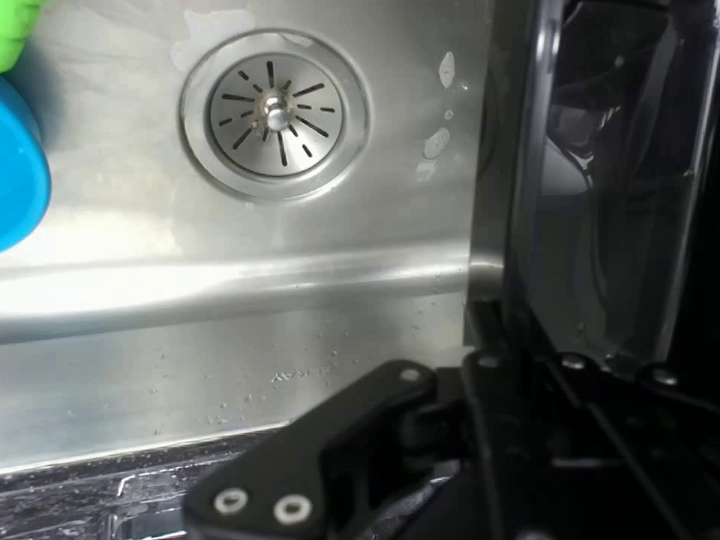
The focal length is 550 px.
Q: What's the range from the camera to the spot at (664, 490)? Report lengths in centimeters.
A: about 7.6 centimeters
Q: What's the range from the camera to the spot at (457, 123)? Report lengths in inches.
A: about 14.4 inches
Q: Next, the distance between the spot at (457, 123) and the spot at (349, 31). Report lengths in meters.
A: about 0.097 meters
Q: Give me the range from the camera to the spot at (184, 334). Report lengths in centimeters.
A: about 39.4 centimeters
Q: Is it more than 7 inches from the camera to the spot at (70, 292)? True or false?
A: true
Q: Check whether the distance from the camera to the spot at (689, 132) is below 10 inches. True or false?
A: true
